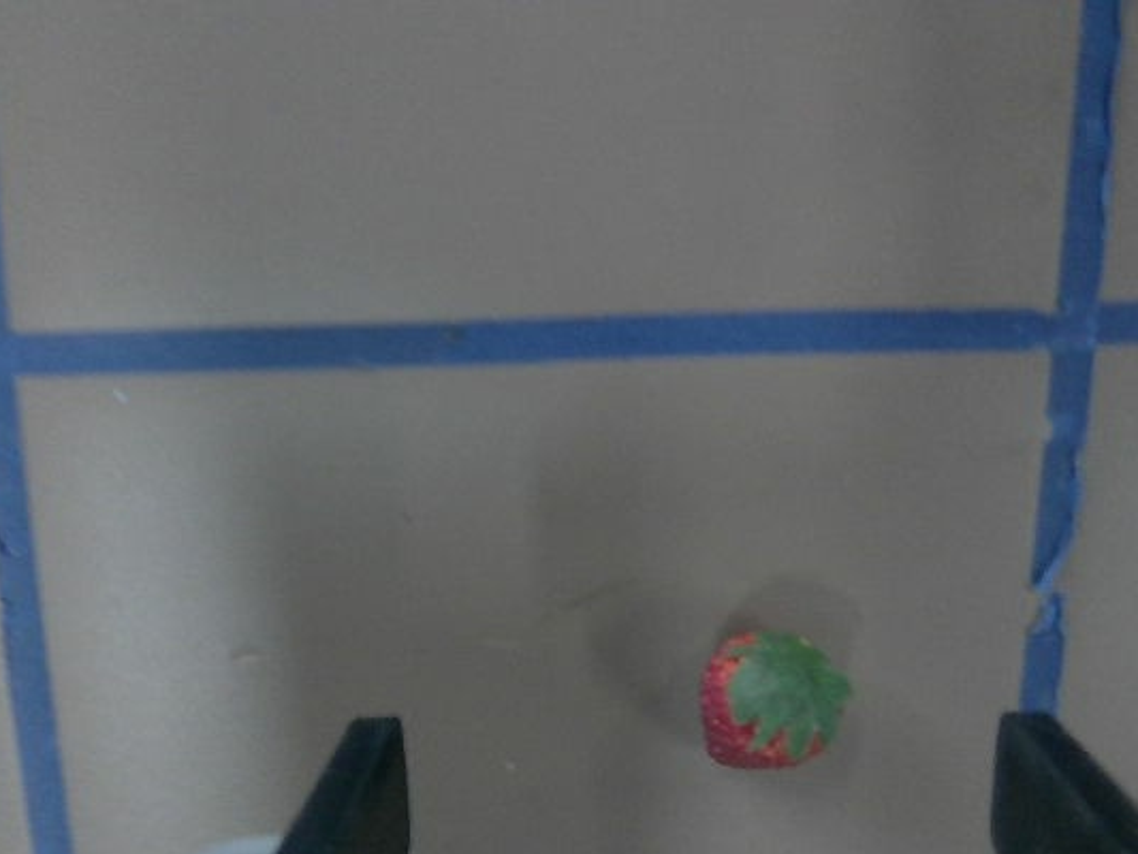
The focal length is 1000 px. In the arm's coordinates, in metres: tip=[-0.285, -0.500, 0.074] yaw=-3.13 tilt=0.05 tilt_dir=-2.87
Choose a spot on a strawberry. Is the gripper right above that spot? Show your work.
Strawberry: pixel (771, 694)
Going straight down, the gripper lands at: (665, 612)
Gap right in the image: about 0.021 m
Gap up in the image: about -0.011 m
Image right, in the arm's axes = (cos(yaw), sin(yaw)) = (cos(-3.13), sin(-3.13)) = (-1.000, -0.012)
Image up, in the arm's axes = (-sin(yaw), cos(yaw)) = (0.012, -1.000)
Move = gap right * image right + gap up * image up = 0.021 * (-1.000, -0.012) + (-0.011) * (0.012, -1.000) = (-0.021, 0.011) m
Target = tip + move = (-0.285, -0.500) + (-0.021, 0.011) = (-0.306, -0.489) m
Distance to move = sqrt((-0.021)^2 + 0.011^2) = 0.024 m
Lined up (within 0.02 m)? 0.024 >= 0.02, so no
